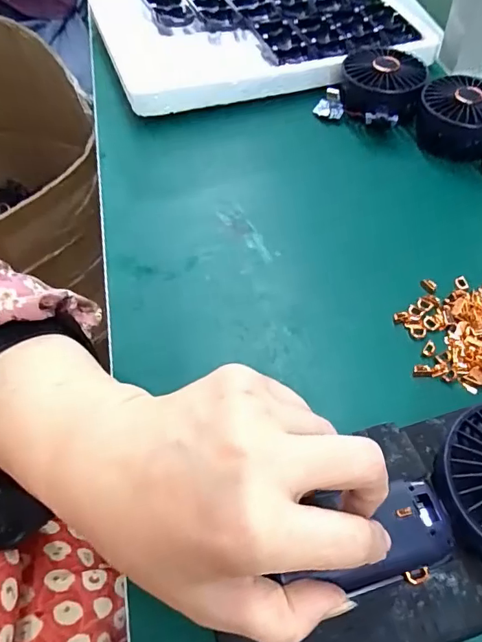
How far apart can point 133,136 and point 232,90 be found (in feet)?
0.360

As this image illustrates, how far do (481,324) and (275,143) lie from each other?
0.278 metres

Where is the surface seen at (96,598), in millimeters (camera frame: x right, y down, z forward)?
(-84, 168, 280)

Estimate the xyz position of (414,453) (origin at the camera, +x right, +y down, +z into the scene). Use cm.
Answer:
(9.7, 7.4, 24.3)

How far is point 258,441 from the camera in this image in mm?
151

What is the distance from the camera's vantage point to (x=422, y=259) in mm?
420

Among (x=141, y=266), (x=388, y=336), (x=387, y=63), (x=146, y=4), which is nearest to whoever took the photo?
(x=388, y=336)

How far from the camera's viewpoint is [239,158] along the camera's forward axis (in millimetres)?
471

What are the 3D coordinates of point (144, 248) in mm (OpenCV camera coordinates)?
(-73, -55, 397)

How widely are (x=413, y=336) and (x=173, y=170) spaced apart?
0.885 ft

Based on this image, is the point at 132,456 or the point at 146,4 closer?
the point at 132,456

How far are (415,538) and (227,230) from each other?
0.950ft

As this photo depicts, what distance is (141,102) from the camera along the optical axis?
500mm

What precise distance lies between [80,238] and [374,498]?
1.760ft

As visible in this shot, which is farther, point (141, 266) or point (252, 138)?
point (252, 138)

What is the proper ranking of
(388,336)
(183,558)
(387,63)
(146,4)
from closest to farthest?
(183,558)
(388,336)
(387,63)
(146,4)

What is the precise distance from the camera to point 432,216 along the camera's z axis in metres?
0.435

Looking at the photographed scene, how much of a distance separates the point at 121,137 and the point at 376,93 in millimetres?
252

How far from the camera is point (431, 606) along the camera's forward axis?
0.199 metres

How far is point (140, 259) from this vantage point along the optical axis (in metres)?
0.390

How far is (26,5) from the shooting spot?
1.101m

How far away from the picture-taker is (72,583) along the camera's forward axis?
0.908 feet

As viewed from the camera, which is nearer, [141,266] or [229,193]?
[141,266]
